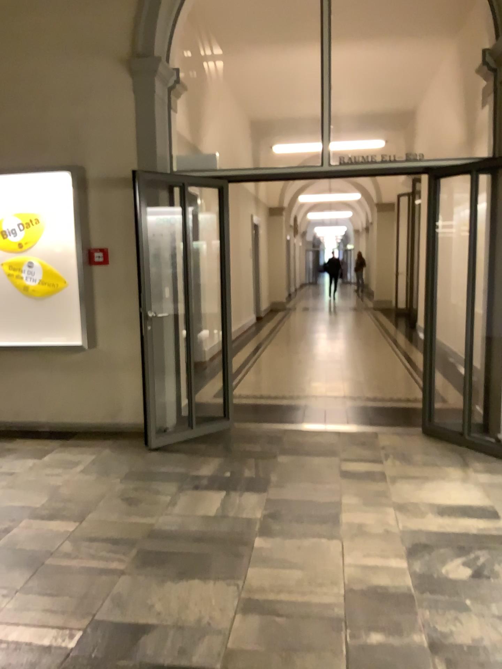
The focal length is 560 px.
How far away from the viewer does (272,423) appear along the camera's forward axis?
4.77 metres

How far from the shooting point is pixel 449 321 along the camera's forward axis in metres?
4.41

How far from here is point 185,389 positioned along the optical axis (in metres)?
4.55

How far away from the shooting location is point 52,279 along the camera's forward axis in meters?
4.72

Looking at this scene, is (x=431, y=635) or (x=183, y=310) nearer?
(x=431, y=635)

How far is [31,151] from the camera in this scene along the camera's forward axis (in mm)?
4609

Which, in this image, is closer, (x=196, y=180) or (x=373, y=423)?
(x=196, y=180)

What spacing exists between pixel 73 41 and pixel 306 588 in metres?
4.30

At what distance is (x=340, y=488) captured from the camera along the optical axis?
11.6ft

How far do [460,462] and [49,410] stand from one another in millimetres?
3390

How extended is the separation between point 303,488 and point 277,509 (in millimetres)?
333

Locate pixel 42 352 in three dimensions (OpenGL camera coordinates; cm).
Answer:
(-183, -18, -487)

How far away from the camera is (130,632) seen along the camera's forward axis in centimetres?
223

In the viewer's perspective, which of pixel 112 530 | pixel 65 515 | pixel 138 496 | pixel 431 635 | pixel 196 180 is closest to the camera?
pixel 431 635

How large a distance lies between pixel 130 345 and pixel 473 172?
2986 millimetres

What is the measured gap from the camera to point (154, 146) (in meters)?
4.46

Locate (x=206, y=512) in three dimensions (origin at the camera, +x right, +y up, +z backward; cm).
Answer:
(-27, -105, -327)

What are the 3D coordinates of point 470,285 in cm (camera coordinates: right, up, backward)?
(160, 35, -410)

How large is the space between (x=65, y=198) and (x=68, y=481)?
2.28m

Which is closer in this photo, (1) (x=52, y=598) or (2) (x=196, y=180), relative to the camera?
(1) (x=52, y=598)

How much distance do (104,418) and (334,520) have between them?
2.46m

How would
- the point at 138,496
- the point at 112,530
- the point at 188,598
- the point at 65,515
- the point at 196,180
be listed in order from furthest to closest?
the point at 196,180
the point at 138,496
the point at 65,515
the point at 112,530
the point at 188,598

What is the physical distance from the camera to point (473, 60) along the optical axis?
4.55 metres
